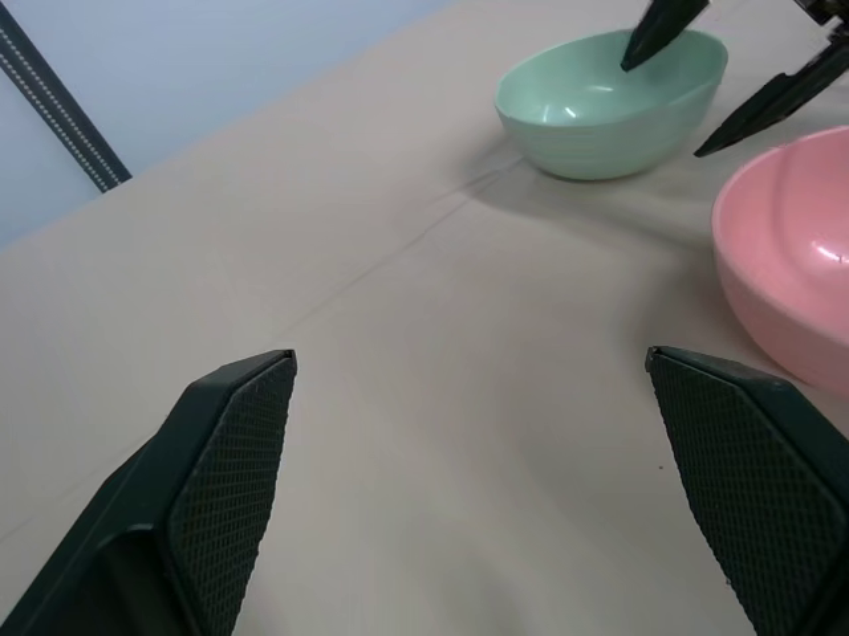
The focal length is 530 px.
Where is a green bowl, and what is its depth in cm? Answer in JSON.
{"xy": [614, 104], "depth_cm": 37.3}
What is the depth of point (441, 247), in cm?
33.5
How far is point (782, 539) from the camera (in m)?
0.064
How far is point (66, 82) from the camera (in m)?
0.620
